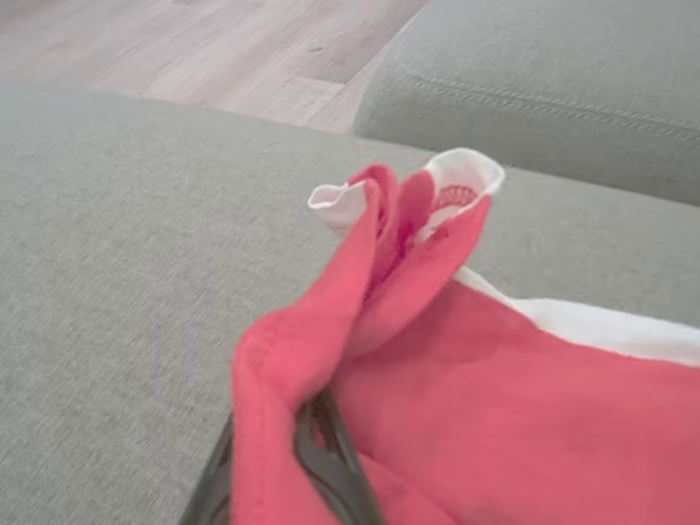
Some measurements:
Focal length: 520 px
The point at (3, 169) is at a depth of 0.303 m.
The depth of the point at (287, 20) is 1.534 m.
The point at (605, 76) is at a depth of 0.462 m.
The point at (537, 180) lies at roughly 0.308 m from the camera.
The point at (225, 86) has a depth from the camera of 1.257 m.
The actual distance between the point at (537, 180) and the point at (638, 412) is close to 0.174 m.
